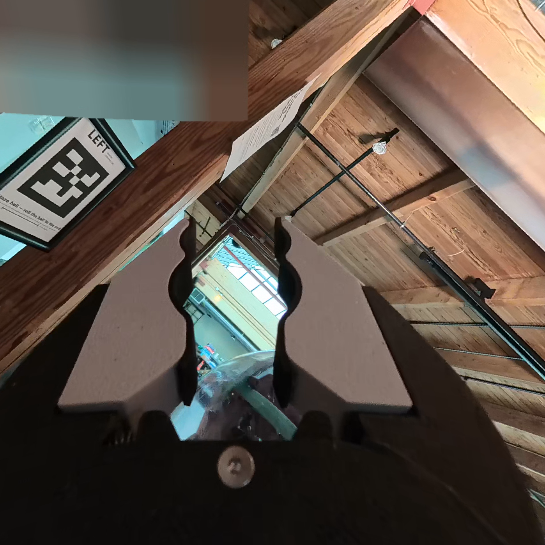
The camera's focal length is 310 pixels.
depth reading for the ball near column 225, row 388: 0.7ft
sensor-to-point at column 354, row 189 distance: 12.3ft
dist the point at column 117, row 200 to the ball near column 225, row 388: 2.5ft
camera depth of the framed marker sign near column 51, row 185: 1.9ft
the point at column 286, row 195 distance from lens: 15.6ft
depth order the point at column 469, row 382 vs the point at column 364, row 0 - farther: The point at column 469, row 382
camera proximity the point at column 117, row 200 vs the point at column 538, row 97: The point at column 117, row 200
